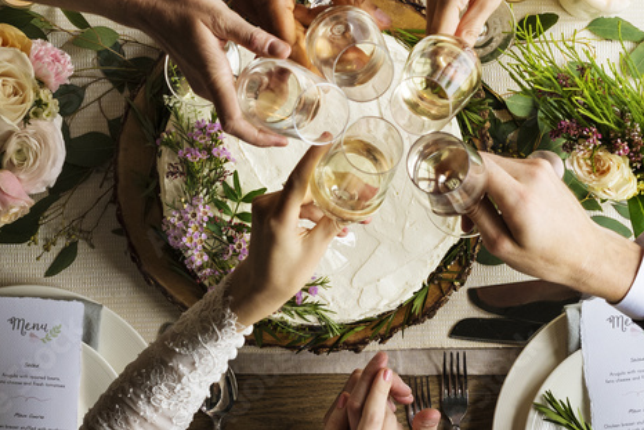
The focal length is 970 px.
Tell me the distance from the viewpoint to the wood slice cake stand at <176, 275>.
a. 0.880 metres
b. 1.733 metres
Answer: a. 0.880 metres
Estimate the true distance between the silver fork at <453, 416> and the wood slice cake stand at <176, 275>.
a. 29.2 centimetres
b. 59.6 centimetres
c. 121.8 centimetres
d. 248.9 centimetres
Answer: a. 29.2 centimetres
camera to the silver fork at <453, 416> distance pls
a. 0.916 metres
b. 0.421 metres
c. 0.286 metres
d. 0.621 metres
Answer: a. 0.916 metres
